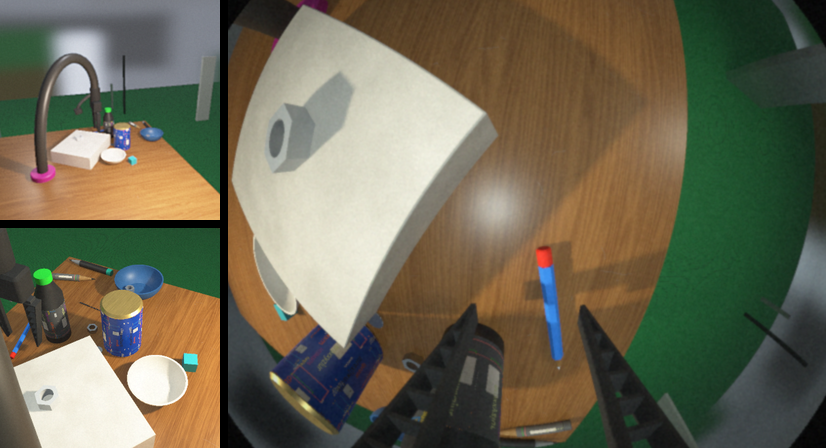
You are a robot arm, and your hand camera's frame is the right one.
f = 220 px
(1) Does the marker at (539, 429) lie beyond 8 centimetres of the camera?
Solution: Yes
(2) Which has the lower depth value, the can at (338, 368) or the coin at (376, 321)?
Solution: The can
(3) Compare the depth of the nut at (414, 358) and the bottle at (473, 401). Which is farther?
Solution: The nut
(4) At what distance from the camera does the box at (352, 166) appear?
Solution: 7.3 centimetres
